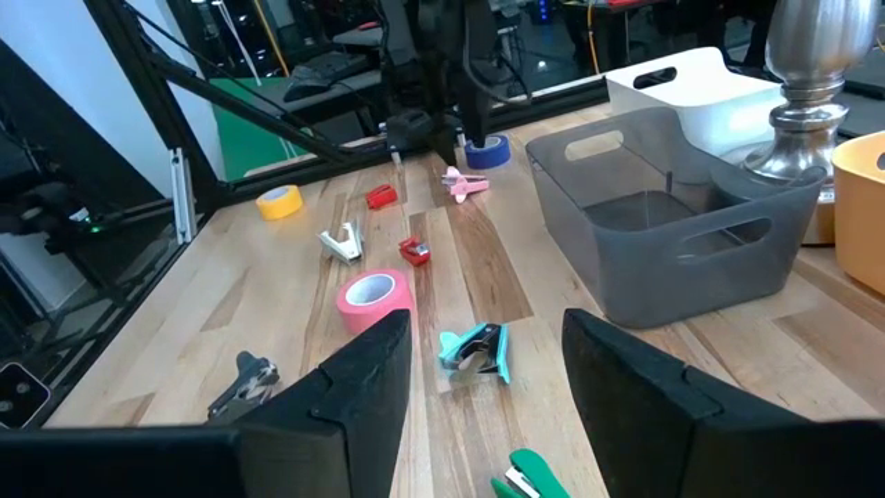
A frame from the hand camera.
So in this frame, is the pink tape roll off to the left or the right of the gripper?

left

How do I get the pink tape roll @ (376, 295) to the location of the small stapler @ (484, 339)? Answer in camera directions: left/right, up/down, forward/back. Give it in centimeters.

right by 8.7 cm, down by 2.2 cm and back by 7.9 cm

